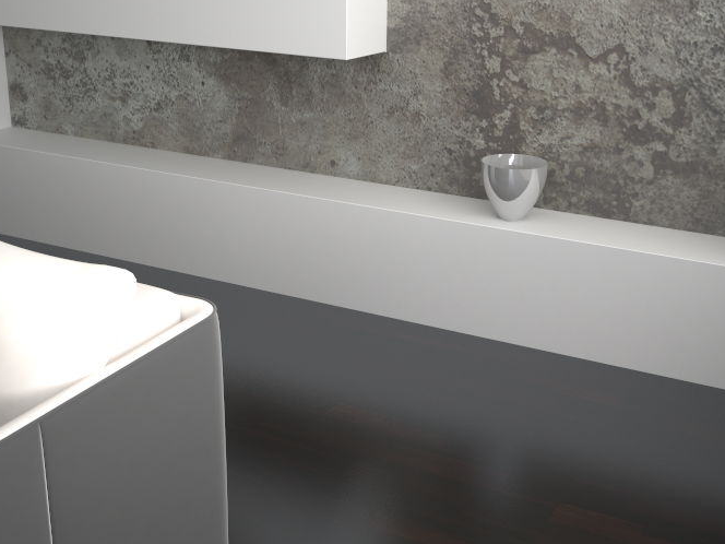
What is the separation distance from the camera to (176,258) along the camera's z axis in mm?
3737

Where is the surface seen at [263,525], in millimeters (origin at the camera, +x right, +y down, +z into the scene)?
(-218, 567, 2223)

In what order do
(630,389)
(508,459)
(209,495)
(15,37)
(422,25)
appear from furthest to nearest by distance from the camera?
(15,37), (422,25), (630,389), (508,459), (209,495)

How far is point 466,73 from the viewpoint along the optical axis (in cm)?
323

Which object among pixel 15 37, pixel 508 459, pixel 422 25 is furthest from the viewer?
pixel 15 37

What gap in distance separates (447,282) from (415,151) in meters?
0.53

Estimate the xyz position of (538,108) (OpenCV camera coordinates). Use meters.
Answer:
(0.59, -0.54, 3.14)

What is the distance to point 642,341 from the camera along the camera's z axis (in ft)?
9.56

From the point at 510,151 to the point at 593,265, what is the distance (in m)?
0.55

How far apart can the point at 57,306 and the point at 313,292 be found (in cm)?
203

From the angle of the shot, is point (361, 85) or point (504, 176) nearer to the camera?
point (504, 176)

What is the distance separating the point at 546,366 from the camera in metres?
2.98

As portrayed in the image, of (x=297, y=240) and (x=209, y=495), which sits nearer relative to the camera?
(x=209, y=495)

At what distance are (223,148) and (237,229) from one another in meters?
0.44

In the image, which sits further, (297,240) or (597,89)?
(297,240)

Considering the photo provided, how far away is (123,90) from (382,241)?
1.42 metres

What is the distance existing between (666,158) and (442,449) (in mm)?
1207

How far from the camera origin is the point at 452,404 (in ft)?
9.03

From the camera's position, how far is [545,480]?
93.9 inches

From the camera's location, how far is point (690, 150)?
9.65ft

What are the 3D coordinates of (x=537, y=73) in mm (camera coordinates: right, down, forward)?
(578, -654, 3107)

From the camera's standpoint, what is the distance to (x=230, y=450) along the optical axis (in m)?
2.53

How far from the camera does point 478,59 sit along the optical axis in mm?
3192
